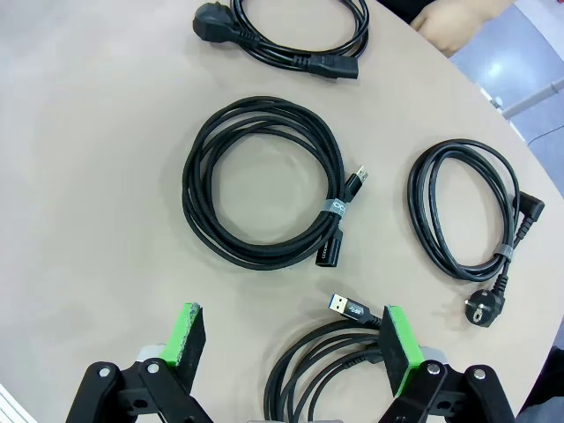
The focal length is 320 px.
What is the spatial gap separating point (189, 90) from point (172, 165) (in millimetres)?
72

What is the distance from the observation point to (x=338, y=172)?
0.849 feet

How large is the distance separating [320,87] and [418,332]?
0.249 meters

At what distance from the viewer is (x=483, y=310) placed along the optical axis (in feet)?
0.853

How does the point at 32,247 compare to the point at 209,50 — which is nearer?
the point at 32,247

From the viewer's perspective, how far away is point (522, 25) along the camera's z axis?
1.643 metres

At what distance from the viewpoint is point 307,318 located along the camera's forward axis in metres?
0.251

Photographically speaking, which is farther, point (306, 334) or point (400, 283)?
point (400, 283)

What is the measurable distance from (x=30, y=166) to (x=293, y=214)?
24.8cm

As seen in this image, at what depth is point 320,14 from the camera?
299 mm

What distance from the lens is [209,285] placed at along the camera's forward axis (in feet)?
0.791

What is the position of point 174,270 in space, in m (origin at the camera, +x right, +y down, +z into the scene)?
(-0.085, 0.041, 0.238)

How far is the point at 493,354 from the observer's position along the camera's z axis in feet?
0.918

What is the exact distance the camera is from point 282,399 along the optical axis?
0.762 ft

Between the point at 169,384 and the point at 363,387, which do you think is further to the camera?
the point at 363,387

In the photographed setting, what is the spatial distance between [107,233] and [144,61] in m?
0.165

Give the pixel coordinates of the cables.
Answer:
(192, 189)

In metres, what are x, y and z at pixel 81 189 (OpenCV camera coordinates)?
(-0.171, -0.024, 0.232)
